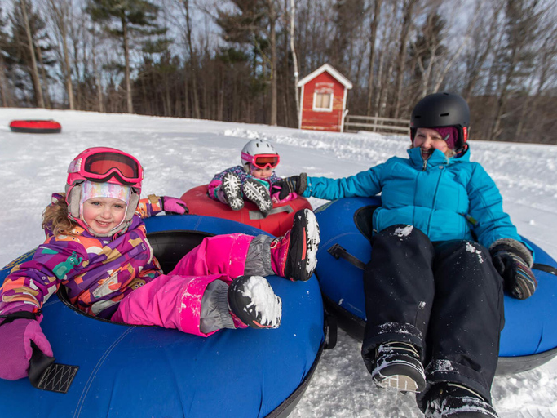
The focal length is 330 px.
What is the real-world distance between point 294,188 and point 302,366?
173 centimetres

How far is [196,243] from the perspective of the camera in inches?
84.5

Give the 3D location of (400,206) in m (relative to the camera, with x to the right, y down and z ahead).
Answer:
(0.84, -0.01, 2.29)

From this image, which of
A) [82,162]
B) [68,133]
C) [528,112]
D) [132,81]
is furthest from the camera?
[132,81]

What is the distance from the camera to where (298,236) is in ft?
5.19

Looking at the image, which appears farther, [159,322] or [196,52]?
[196,52]

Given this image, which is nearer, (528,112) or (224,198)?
(224,198)

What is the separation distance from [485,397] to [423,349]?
0.78 ft

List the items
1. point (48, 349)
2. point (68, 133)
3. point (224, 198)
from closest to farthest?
point (48, 349) → point (224, 198) → point (68, 133)

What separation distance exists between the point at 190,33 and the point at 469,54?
18465 millimetres

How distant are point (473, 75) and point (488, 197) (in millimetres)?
20891

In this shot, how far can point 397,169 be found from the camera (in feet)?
8.10

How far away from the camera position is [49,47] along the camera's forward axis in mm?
24786

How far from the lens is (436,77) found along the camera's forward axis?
1672 cm

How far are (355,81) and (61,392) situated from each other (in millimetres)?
23564

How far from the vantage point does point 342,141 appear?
1004 centimetres

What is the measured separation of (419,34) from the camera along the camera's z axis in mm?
17596

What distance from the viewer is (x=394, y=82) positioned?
1830cm

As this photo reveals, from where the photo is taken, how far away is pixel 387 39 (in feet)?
53.5

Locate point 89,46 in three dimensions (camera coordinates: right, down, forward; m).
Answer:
(-14.68, -12.54, 25.09)

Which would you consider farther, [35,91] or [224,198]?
[35,91]

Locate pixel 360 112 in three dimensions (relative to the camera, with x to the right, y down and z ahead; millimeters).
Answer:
(5288, -6217, 21262)

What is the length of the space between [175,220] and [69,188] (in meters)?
0.65
